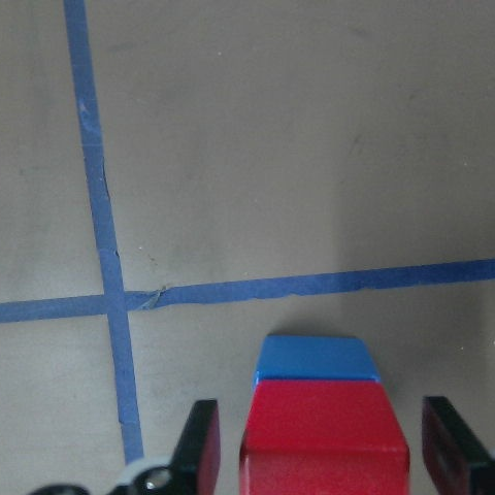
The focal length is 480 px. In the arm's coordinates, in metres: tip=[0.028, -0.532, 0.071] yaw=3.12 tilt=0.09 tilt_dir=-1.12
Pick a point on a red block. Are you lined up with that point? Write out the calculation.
Red block: at (321, 437)
Where the gripper would land: (318, 420)
Offset right in the image ≈ 0.001 m
Offset up in the image ≈ 0.001 m
Image right, in the arm's axes = (cos(yaw), sin(yaw)) = (cos(3.12), sin(3.12)) = (-1.000, 0.022)
Image up, in the arm's axes = (-sin(yaw), cos(yaw)) = (-0.022, -1.000)
Move = offset right × image right + offset up × image up = 0.001 × (-1.000, 0.022) + 0.001 × (-0.022, -1.000) = (-0.001, -0.001) m
Goal = tip + move = (0.028, -0.532) + (-0.001, -0.001) = (0.027, -0.533) m
Distance to move = √((-0.001)² + (-0.001)²) = 0.001 m
Lined up (within 0.02 m)? 0.001 < 0.02, so yes
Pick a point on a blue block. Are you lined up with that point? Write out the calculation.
Blue block: at (289, 356)
Where the gripper would land: (318, 420)
Offset right in the image ≈ -0.011 m
Offset up in the image ≈ 0.010 m
Image right, in the arm's axes = (cos(yaw), sin(yaw)) = (cos(3.12), sin(3.12)) = (-1.000, 0.022)
Image up, in the arm's axes = (-sin(yaw), cos(yaw)) = (-0.022, -1.000)
Move = offset right × image right + offset up × image up = -0.011 × (-1.000, 0.022) + 0.010 × (-0.022, -1.000) = (0.011, -0.010) m
Goal = tip + move = (0.028, -0.532) + (0.011, -0.010) = (0.039, -0.542) m
Distance to move = √(0.011² + (-0.010)²) = 0.015 m
Lined up (within 0.02 m)? 0.015 < 0.02, so yes
